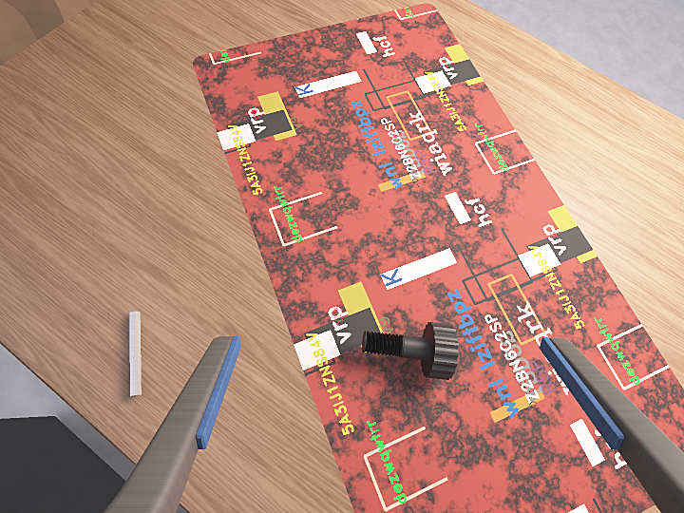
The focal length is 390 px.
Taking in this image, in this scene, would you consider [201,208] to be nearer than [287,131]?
Yes

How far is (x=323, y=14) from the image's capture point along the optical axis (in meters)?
0.511

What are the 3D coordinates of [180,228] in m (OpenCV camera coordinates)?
(-0.161, -0.028, 0.394)

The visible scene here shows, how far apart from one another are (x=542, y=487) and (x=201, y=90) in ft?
1.724

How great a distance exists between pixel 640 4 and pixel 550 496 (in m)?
2.302

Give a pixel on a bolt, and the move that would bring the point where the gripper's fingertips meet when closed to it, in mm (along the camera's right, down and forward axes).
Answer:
[426, 349], offset (57, 53, 215)

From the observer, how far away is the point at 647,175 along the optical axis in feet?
1.509

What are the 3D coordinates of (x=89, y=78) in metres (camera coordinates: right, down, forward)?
(-0.288, -0.203, 0.449)

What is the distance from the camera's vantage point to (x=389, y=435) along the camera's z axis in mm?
342

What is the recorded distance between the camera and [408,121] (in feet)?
1.513

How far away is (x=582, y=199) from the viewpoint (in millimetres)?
442

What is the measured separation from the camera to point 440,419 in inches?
13.76

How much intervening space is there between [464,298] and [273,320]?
0.187 meters

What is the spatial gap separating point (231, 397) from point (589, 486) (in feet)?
1.045

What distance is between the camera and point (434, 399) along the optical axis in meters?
0.355

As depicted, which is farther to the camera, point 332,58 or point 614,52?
point 614,52

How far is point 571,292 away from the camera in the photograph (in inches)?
15.79

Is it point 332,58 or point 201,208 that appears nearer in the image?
point 201,208
